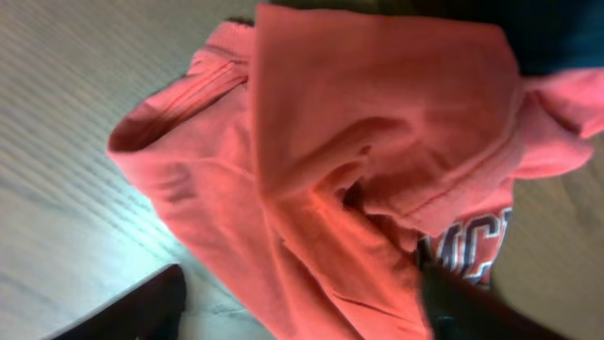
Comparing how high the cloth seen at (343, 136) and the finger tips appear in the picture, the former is higher.
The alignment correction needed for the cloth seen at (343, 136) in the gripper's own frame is 0.7 inches right and 0.9 inches up.
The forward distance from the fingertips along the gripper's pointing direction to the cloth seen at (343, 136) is 2.6 inches.
